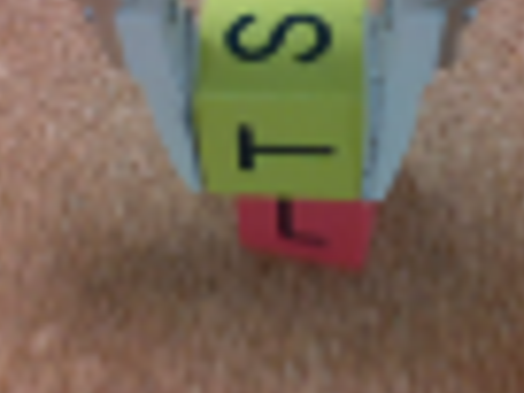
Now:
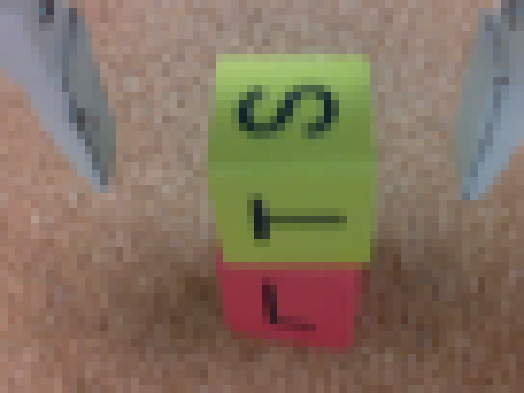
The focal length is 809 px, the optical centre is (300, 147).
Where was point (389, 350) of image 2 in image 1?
[402, 271]
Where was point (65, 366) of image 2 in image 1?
[76, 271]
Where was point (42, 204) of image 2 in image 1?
[59, 117]
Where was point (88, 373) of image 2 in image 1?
[99, 279]
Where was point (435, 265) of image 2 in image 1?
[453, 191]
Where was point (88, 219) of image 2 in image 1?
[105, 133]
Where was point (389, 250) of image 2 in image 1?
[406, 175]
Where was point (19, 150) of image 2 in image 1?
[38, 65]
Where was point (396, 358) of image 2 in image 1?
[409, 278]
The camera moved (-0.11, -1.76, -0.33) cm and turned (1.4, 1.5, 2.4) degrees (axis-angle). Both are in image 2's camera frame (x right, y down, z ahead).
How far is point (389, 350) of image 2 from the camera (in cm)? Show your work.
In image 1: (402, 271)
Lens distortion: small
Corrected for the turn = (402, 271) rotated by (-1.4, -1.5, -2.4) degrees = (386, 287)
Parallax in y = 287 - 350 = -63 px
Pixels from centre = 287 - 147 = 140 px
Depth = (focal length · move down - pixels from centre · move ahead) / parallax = (809 · (-1.76) - 140 · (-0.33)) / (-63) = (-1423.84 - (-46.2)) / (-63) = -1377.64 / (-63) = 21.9 cm
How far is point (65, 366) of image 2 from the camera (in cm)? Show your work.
In image 1: (76, 271)
Lens distortion: small
Corrected for the turn = (76, 271) rotated by (-1.4, -1.5, -2.4) degrees = (58, 302)
Parallax in y = 302 - 366 = -64 px
Pixels from centre = 302 - 147 = 155 px
Depth = (focal length · move down - pixels from centre · move ahead) / parallax = (809 · (-1.76) - 155 · (-0.33)) / (-64) = (-1423.84 - (-51.15)) / (-64) = -1372.69 / (-64) = 21.4 cm
